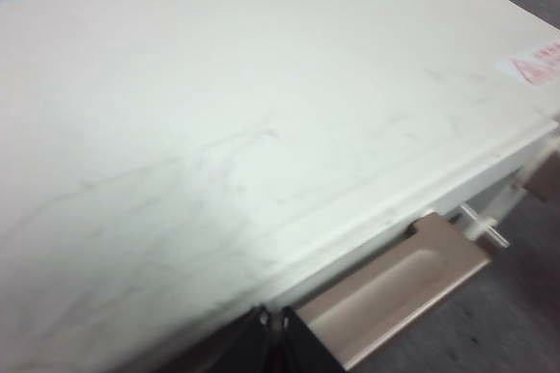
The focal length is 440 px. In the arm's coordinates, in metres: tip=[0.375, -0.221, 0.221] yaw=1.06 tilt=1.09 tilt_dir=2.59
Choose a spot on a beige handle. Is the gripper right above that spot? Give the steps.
Beige handle: pixel (364, 309)
Where the gripper would land: (276, 304)
Gap right in the picture ~ 0.027 m
Gap up in the picture ~ -0.001 m
Picture right, in the arm's axes = (cos(yaw), sin(yaw)) = (cos(1.06), sin(1.06)) = (0.489, 0.872)
Picture up, in the arm's axes = (-sin(yaw), cos(yaw)) = (-0.872, 0.489)
Move = gap right * picture right + gap up * picture up = 0.027 * (0.489, 0.872) + (-0.001) * (-0.872, 0.489) = (0.014, 0.023) m
New position = tip + move = (0.375, -0.221) + (0.014, 0.023) = (0.389, -0.198) m
Distance to move = sqrt(0.014**2 + 0.023**2) = 0.027 m
Lined up (within 0.02 m)? 0.027 >= 0.02, so no
